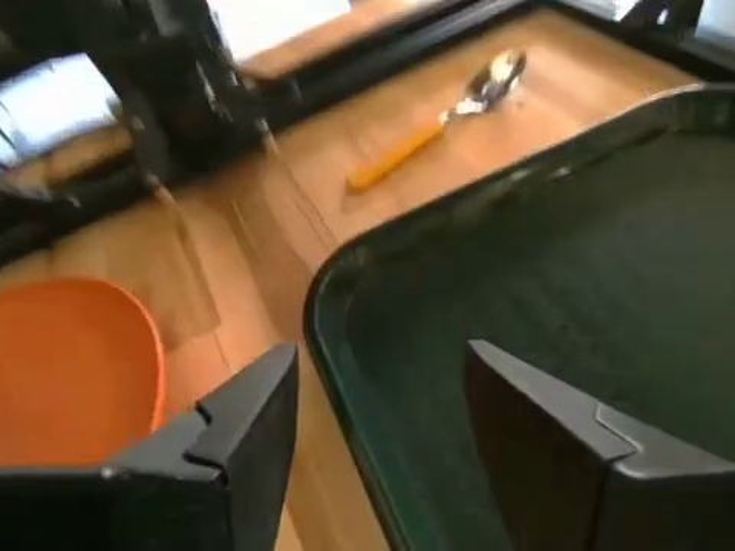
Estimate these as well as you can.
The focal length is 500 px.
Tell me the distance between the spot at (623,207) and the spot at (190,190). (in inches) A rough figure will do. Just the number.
14
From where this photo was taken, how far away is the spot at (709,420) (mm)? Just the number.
245
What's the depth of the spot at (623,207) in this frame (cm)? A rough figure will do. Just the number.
33
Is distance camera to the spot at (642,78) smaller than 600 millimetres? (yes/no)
yes
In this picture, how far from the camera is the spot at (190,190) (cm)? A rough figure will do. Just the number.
44
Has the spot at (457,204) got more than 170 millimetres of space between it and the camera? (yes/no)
yes
